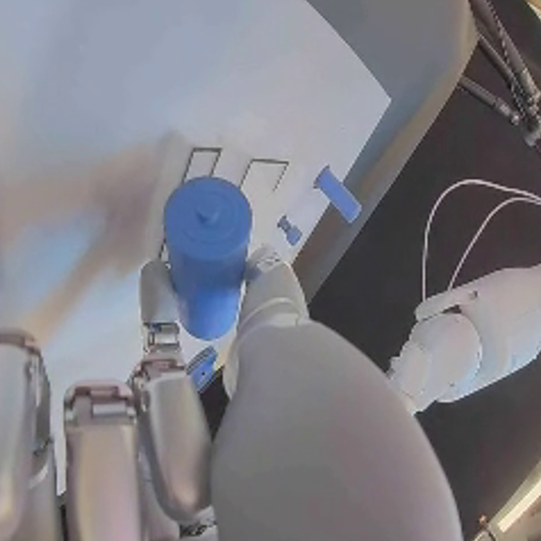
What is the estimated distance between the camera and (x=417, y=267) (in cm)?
72.6

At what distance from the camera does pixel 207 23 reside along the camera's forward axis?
0.101 meters

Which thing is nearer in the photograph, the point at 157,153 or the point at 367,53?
the point at 157,153

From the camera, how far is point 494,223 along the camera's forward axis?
2.121 ft

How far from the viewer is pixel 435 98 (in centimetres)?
49.7

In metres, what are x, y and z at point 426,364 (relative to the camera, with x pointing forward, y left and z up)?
(0.321, -0.179, -0.078)

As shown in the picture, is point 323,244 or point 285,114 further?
point 323,244

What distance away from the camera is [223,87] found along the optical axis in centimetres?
12.6

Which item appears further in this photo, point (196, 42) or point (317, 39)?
point (317, 39)

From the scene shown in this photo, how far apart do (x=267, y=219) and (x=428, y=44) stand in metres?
0.256

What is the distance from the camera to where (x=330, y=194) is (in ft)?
0.845

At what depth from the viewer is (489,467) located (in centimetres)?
85.6

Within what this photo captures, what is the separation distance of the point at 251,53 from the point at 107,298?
0.382 feet

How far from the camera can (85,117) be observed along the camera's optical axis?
0.276 feet

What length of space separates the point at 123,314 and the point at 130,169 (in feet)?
0.255

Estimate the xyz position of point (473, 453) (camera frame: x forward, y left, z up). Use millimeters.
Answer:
(878, -741, -469)

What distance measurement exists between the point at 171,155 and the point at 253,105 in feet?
0.161
